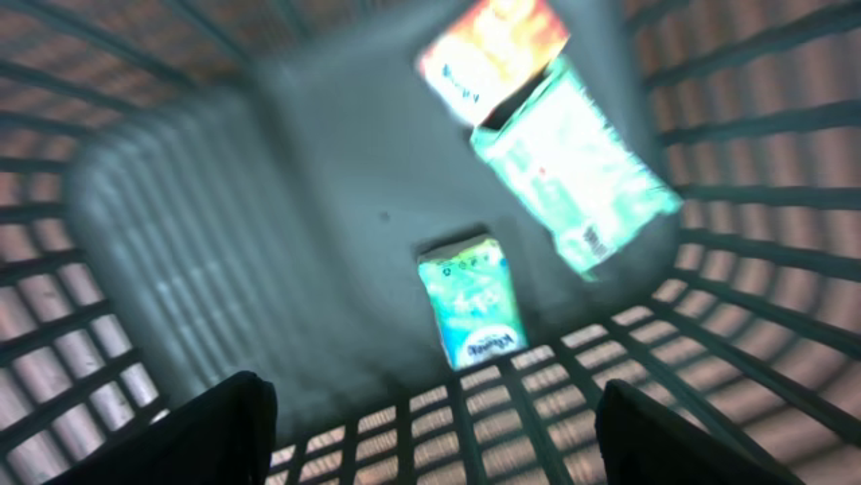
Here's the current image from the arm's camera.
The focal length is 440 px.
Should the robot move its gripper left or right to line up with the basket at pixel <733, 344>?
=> right
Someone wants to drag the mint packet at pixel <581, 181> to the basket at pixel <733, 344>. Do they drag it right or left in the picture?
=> right
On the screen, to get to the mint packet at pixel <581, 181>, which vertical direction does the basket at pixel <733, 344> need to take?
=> up
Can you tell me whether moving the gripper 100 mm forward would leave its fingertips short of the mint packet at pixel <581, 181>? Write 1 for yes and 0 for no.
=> 1
